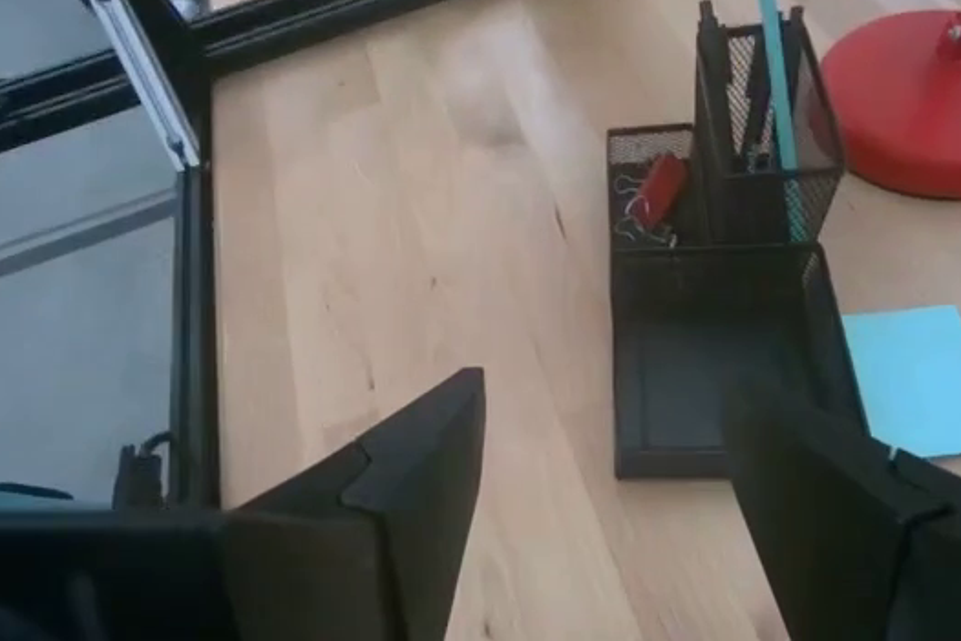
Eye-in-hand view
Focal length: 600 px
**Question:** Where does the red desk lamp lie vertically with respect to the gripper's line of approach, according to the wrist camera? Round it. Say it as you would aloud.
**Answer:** two inches up

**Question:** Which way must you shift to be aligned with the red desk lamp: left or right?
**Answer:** right

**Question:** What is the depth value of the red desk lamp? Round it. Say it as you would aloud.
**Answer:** fourteen inches

